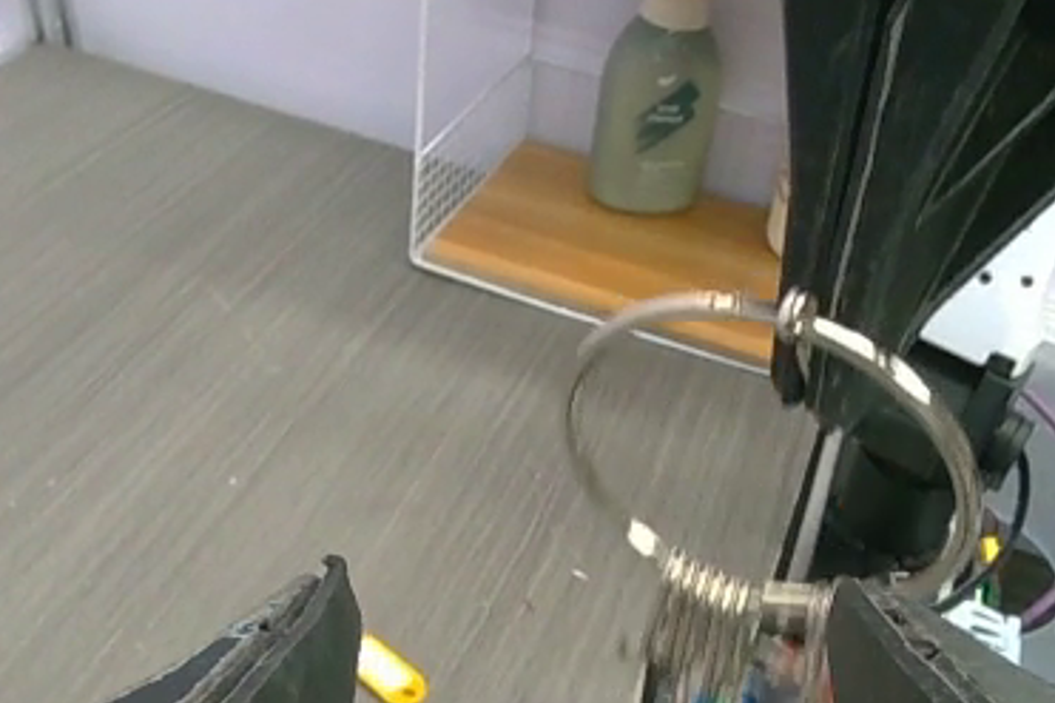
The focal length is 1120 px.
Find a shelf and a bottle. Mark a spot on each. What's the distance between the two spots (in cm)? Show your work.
Shelf: pixel (601, 223), depth: about 81.2 cm
Bottle: pixel (655, 115), depth: about 77.3 cm
Difference in the image plane: about 7.7 cm
Depth difference = 81.2 - 77.3 = 3.9 cm
Distance = sqrt(difference in the image plane^2 + depth difference^2) = sqrt(7.7^2 + 3.9^2) = 8.6 cm
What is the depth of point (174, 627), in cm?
52.6
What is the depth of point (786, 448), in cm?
68.1
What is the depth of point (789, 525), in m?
0.634
